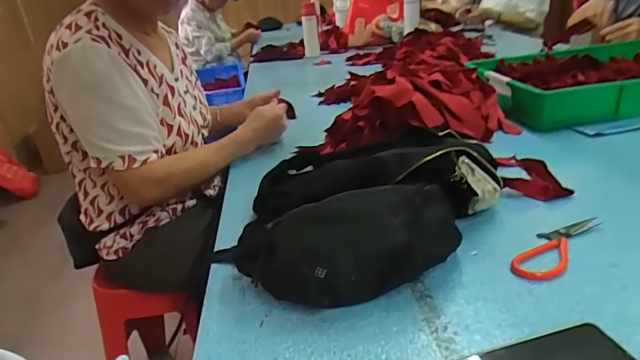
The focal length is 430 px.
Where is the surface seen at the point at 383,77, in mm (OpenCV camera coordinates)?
(123, -199, 843)

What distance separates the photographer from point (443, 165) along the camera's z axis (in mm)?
556

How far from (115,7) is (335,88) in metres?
0.638

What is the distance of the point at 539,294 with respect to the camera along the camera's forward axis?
455mm

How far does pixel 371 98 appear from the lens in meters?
0.794

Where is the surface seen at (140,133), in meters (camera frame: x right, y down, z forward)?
(-0.298, -0.076, 0.721)

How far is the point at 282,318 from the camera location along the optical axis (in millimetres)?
466

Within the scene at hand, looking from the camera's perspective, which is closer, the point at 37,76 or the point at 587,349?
the point at 587,349

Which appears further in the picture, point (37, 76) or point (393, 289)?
point (37, 76)

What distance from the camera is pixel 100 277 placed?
0.945 m

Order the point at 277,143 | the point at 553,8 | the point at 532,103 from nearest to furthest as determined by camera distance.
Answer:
the point at 532,103 < the point at 277,143 < the point at 553,8

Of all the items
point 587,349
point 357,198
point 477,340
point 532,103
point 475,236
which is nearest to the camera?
point 587,349

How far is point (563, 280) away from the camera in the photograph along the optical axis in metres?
0.467

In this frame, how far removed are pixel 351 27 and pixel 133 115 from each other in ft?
4.380

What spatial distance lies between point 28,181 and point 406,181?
8.077 feet

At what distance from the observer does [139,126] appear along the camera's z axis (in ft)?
2.355

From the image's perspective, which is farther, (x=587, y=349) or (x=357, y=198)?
(x=357, y=198)

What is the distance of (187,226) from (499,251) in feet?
1.988

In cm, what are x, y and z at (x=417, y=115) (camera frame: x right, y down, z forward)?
(17.1, -11.2, 76.0)

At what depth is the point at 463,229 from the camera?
57.5 cm

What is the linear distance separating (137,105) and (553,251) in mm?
643

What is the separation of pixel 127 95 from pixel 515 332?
635mm

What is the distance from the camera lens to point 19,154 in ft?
8.051
